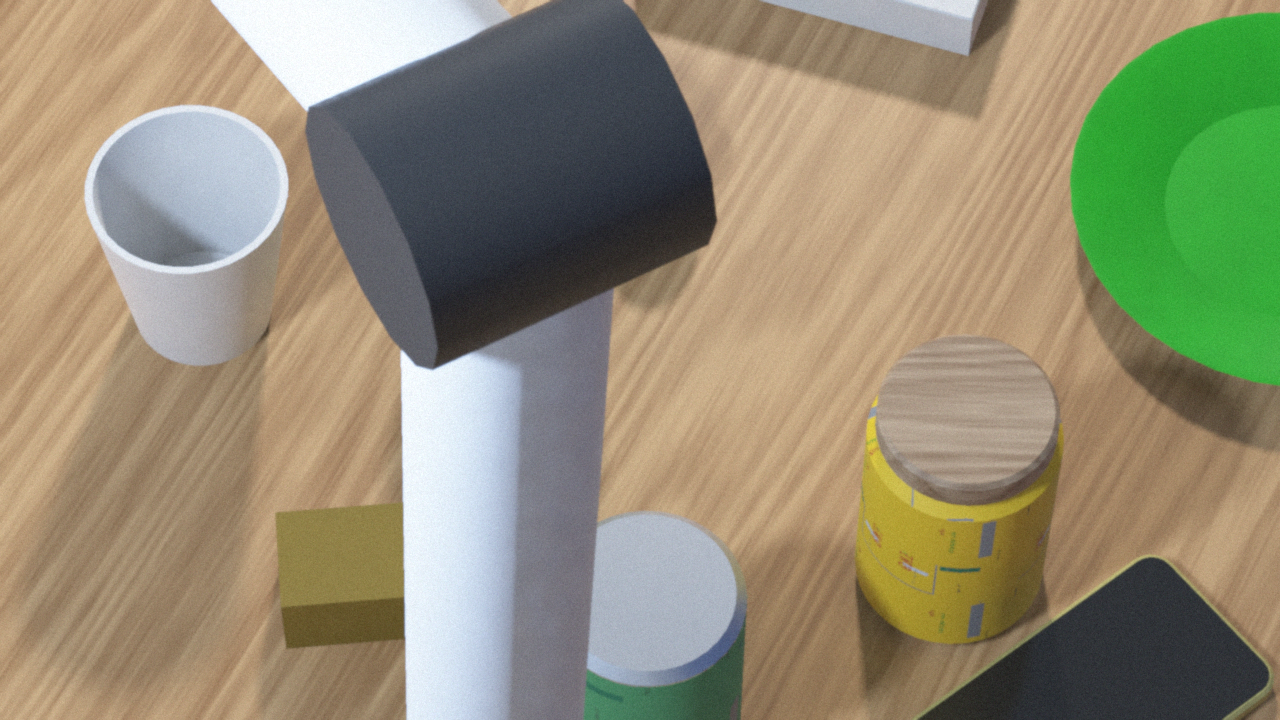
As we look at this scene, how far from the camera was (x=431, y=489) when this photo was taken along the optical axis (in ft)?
3.526

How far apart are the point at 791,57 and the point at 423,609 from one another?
813mm

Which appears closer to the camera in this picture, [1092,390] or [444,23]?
[444,23]

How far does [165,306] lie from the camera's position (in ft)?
5.868

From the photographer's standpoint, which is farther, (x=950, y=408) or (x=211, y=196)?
(x=211, y=196)

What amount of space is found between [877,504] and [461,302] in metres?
0.774

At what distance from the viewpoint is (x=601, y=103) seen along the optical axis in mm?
954

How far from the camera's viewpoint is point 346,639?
5.800ft

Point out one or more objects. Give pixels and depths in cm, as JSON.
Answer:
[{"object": "jar", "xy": [958, 488], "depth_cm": 167.0}]

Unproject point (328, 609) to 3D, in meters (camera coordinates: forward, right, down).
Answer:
(1.746, -0.121, 0.097)

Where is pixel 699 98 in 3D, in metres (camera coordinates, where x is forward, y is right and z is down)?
(1.911, 0.025, -0.111)

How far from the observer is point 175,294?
177.6 centimetres

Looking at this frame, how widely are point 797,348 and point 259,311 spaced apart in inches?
8.70

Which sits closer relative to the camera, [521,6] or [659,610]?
[659,610]

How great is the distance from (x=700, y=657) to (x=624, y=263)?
2.263ft

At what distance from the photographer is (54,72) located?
191.6 centimetres

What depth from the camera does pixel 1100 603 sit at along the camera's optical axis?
177.3cm

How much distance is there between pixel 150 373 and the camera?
1837 millimetres
